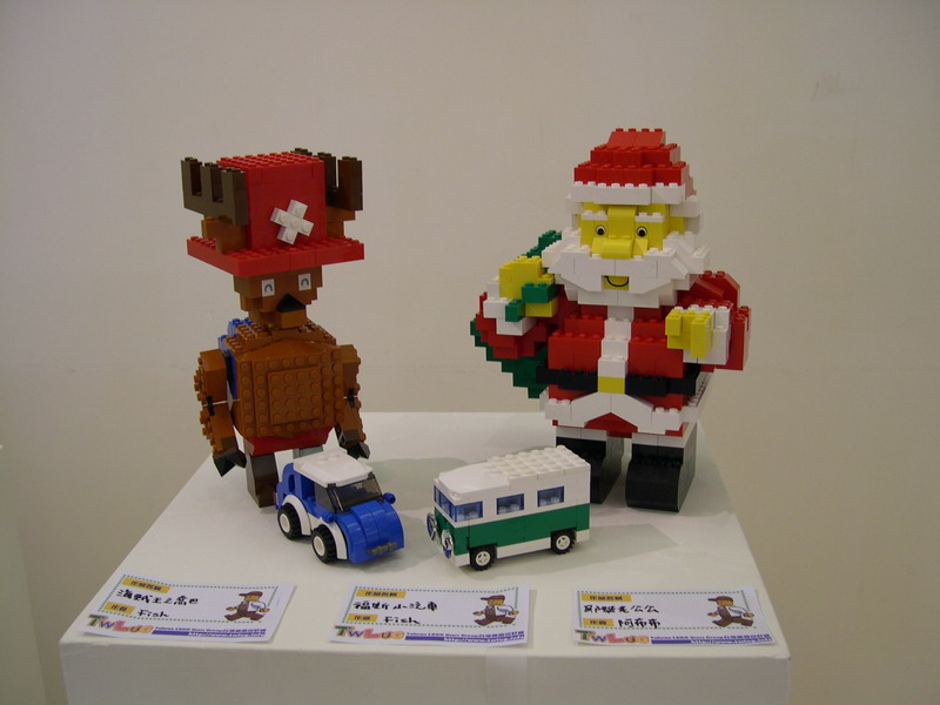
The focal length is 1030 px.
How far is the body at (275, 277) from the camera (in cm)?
64.3
